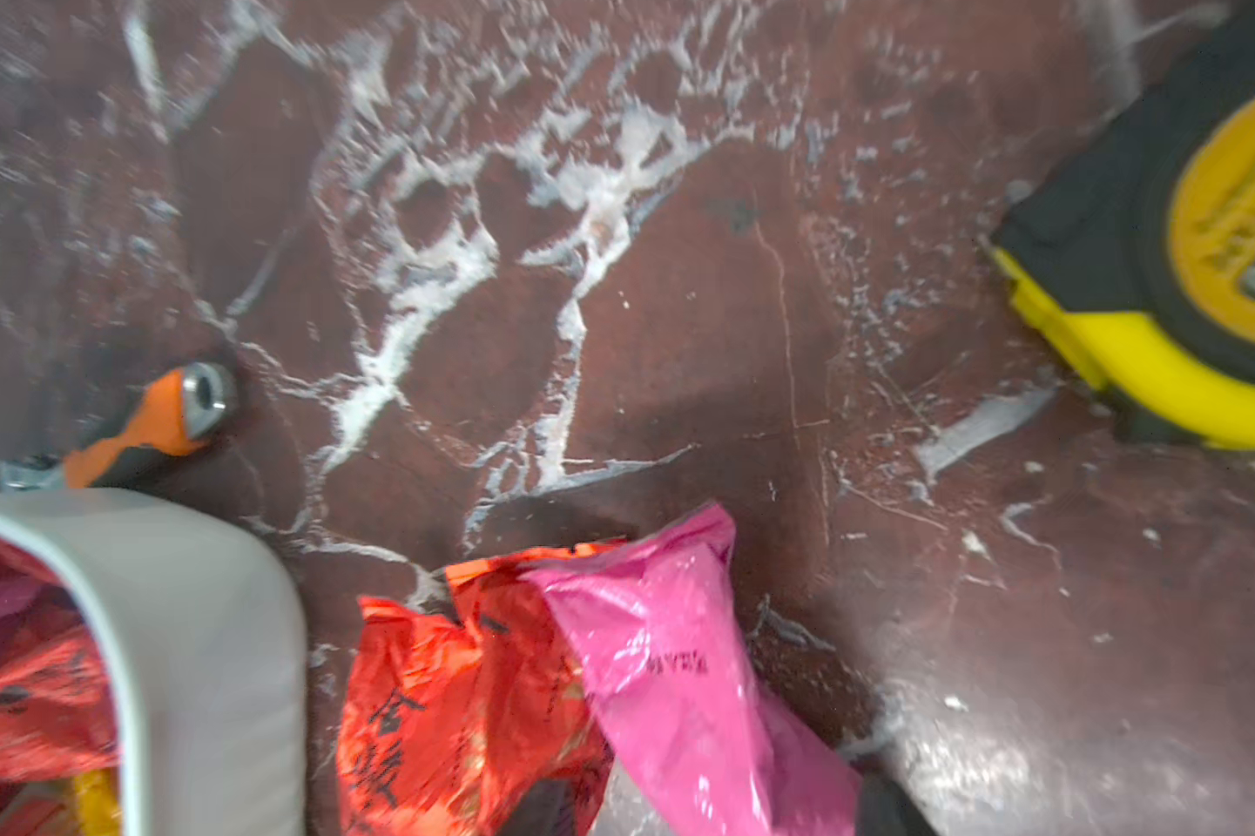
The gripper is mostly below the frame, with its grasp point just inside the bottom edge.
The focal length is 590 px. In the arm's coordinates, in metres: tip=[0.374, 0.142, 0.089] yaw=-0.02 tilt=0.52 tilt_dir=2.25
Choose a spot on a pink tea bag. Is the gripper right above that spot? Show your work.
Pink tea bag: pixel (685, 709)
Spot straight below the gripper: (758, 728)
Error right in the image ≈ -0.019 m
Error up in the image ≈ -0.002 m
Image right, in the arm's axes = (cos(yaw), sin(yaw)) = (cos(-0.02), sin(-0.02)) = (1.000, -0.020)
Image up, in the arm's axes = (-sin(yaw), cos(yaw)) = (0.020, 1.000)
Move = error right × image right + error up × image up = -0.019 × (1.000, -0.020) + (-0.002) × (0.020, 1.000) = (-0.019, -0.002) m
Target = tip + move = (0.374, 0.142) + (-0.019, -0.002) = (0.355, 0.140) m
Distance to move = √((-0.019)² + (-0.002)²) = 0.019 m
Lined up (within 0.02 m)? 0.019 < 0.02, so yes
